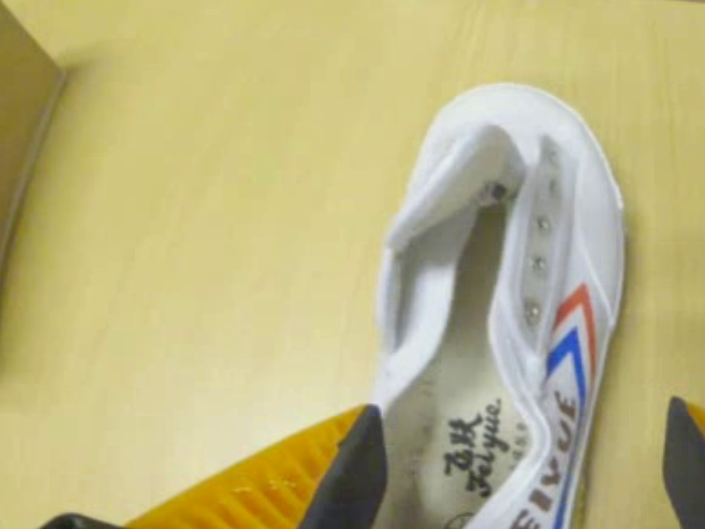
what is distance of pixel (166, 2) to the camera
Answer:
It's about 0.442 metres away.
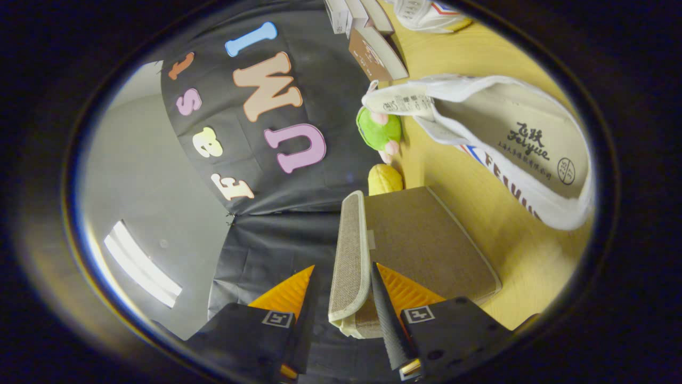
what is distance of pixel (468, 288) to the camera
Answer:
It's about 0.121 metres away.
